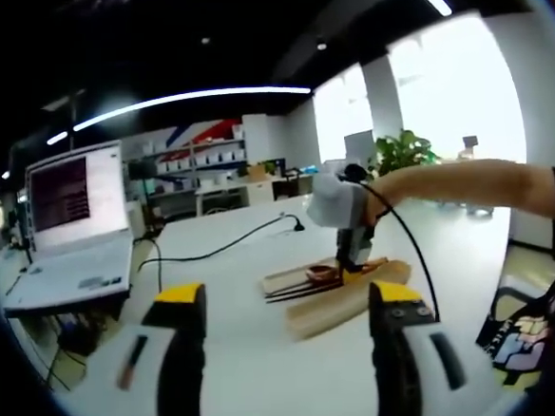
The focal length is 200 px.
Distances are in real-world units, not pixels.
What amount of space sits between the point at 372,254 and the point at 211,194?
4.225 metres

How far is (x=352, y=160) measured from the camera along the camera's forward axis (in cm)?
188.4

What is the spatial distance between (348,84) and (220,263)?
3.665 meters

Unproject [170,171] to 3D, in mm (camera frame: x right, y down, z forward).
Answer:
(-2628, -856, 4312)

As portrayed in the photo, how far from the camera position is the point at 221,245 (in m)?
0.622

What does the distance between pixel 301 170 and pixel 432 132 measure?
2298mm

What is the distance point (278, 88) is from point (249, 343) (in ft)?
13.670

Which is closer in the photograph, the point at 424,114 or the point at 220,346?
the point at 220,346

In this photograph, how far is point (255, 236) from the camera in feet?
2.219

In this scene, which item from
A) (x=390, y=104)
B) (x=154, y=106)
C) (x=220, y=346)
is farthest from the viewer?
(x=154, y=106)

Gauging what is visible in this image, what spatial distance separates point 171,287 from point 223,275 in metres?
0.130

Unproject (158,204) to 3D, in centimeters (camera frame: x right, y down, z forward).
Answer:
(-304.9, -4.6, 442.9)

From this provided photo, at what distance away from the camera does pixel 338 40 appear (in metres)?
2.012

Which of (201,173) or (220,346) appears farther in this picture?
(201,173)

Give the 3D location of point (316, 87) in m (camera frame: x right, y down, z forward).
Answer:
(0.824, -2.583, 3.664)

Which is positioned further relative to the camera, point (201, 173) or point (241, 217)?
point (201, 173)

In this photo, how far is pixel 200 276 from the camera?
431 mm

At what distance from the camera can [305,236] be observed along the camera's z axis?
605mm

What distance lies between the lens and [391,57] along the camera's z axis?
1877mm

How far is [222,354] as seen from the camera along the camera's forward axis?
0.687ft

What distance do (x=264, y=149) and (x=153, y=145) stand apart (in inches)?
116.05

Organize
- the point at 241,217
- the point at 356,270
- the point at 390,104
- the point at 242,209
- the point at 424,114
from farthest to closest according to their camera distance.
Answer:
the point at 390,104 > the point at 424,114 > the point at 242,209 > the point at 241,217 > the point at 356,270

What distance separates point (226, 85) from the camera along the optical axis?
3.448 meters
